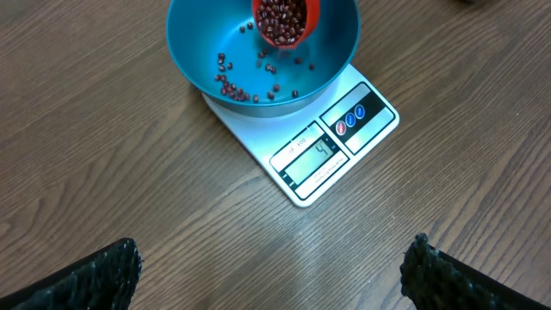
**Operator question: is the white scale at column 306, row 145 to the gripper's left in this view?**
No.

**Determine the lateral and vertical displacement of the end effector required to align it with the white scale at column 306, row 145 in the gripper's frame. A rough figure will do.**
It's 0.03 m to the right and 0.05 m down.

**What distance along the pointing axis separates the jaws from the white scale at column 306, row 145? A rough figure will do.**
0.20 m along the approach axis.

